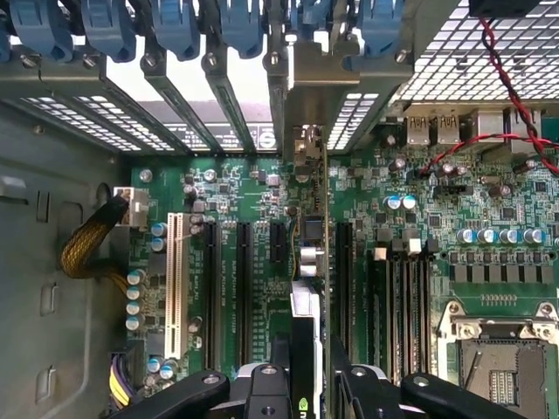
Q: Quick one: depth of the spot at pixel (93, 44)? Roughly is fine. Reply in plain English.
A: Around 0.10m.
Q: Quick one: depth of the spot at pixel (403, 25)? Roughly is fine. Reply in plain English.
A: Around 0.11m.
Q: Quick one: depth of the spot at pixel (56, 94)? Roughly is fine. Reply in plain English.
A: Around 0.12m.
Q: Quick one: depth of the spot at pixel (401, 326)? Roughly is fine. Reply in plain English.
A: Around 0.21m.
